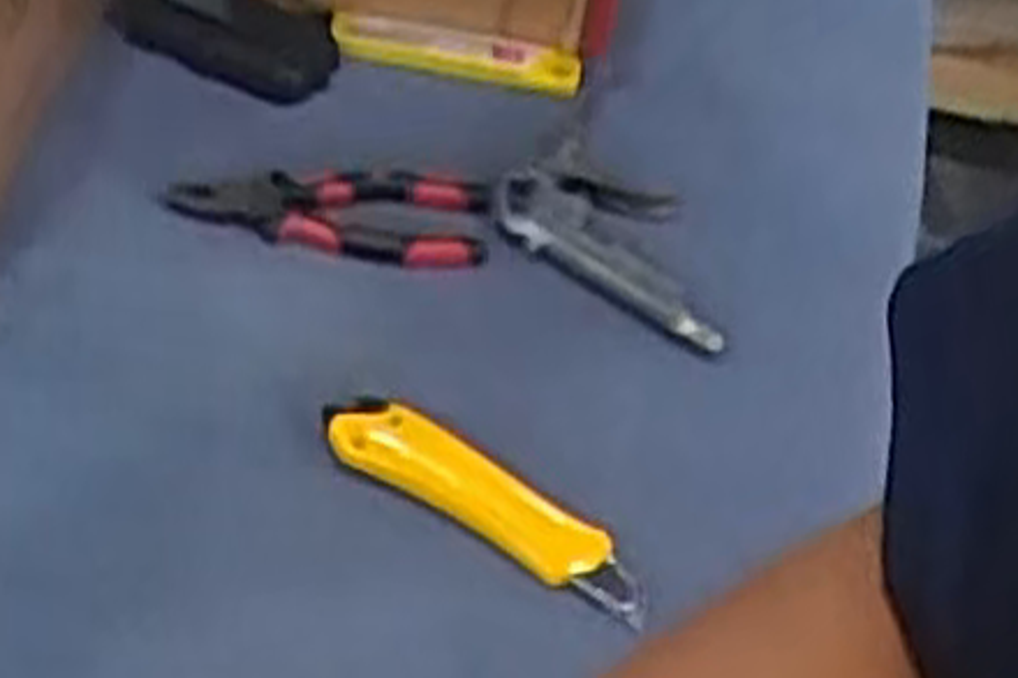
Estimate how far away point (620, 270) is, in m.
0.805
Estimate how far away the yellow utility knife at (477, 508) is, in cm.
75.2
